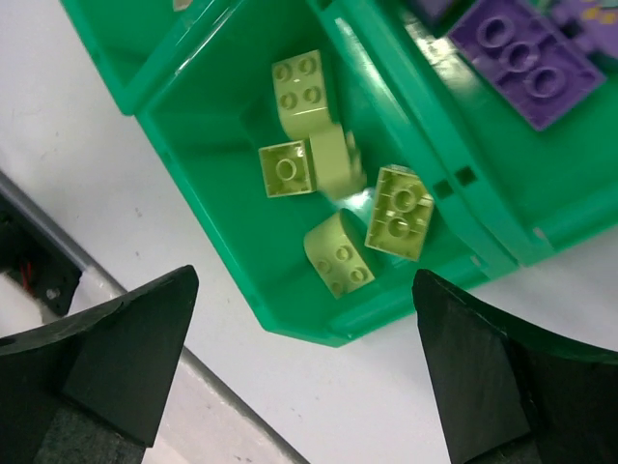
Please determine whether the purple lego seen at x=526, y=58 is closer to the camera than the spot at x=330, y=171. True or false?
true
